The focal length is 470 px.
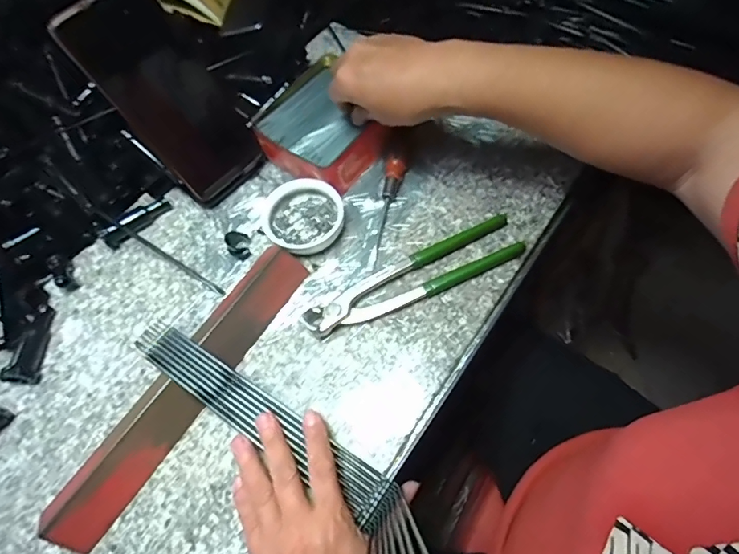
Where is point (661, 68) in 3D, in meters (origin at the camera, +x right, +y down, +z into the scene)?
(0.204, -0.146, 0.308)

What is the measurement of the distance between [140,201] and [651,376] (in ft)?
3.830

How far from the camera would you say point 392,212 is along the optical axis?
0.452 metres

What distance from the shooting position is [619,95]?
30.8 cm

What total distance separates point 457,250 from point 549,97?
0.154 meters

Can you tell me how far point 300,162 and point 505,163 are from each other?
0.202 meters

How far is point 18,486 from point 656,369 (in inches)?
48.79

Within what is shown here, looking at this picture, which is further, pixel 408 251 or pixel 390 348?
pixel 408 251

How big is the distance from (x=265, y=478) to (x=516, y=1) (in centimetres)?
52.6

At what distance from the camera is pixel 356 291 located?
1.341 feet

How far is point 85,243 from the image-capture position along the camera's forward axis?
48.7 centimetres

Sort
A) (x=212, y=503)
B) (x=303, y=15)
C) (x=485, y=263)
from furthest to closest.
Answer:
1. (x=303, y=15)
2. (x=485, y=263)
3. (x=212, y=503)

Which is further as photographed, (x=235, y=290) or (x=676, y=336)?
(x=676, y=336)

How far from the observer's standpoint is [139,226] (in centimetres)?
47.8

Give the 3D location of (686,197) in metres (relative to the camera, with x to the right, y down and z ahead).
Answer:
(0.238, -0.060, 0.329)

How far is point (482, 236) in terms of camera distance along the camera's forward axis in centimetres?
42.7

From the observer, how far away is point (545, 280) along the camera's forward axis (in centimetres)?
94.7

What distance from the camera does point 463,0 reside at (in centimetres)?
53.6

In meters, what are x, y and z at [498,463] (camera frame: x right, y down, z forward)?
(0.153, 0.221, 0.542)

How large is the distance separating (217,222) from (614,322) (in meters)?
1.005

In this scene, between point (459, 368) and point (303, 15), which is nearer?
point (459, 368)

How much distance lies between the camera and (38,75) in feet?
1.531

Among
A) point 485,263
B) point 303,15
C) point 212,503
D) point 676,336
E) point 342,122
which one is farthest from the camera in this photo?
point 676,336
